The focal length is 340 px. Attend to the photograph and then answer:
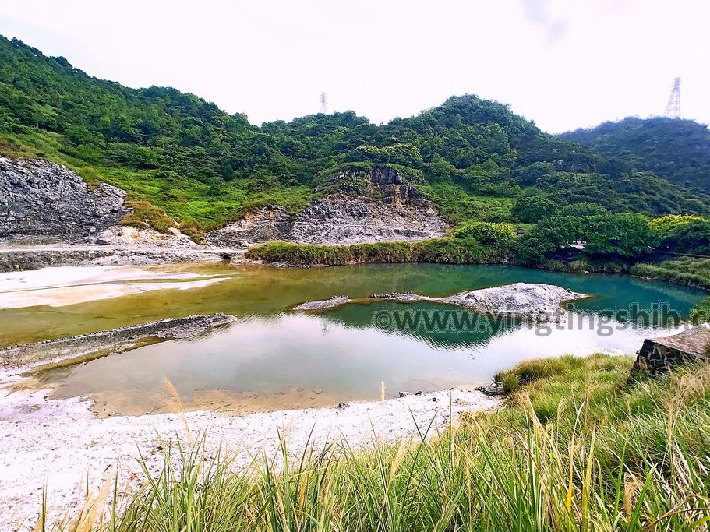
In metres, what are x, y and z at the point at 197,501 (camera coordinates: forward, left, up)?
(1.60, 0.74, -1.11)

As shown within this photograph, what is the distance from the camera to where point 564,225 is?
3429 centimetres

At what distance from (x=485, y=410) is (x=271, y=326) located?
32.2 feet

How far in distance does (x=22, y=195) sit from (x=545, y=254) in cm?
5094

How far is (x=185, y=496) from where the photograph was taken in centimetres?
154

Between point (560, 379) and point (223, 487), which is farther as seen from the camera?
point (560, 379)

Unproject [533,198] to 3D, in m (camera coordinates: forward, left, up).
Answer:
(46.59, -24.84, 9.39)

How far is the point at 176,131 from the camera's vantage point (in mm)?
68230

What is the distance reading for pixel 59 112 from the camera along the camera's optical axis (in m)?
55.5

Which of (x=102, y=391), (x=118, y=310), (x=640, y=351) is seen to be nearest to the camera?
(x=640, y=351)

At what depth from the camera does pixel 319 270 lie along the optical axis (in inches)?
1167

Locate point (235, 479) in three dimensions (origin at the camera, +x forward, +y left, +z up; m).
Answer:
(1.82, 0.64, -1.15)

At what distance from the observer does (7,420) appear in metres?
6.97

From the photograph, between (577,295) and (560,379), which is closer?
(560,379)

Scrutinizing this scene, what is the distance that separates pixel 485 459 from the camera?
4.99ft

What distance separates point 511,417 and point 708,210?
5990 cm

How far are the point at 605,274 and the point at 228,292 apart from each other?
3188 centimetres

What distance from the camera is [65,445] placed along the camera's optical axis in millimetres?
5771

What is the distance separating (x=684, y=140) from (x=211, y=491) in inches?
4211

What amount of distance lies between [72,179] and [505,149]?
245 feet

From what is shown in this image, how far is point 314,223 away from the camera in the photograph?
43.7 m

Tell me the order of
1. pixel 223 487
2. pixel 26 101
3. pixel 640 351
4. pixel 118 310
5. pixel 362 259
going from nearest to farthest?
pixel 223 487 < pixel 640 351 < pixel 118 310 < pixel 362 259 < pixel 26 101

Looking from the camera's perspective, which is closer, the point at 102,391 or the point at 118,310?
the point at 102,391
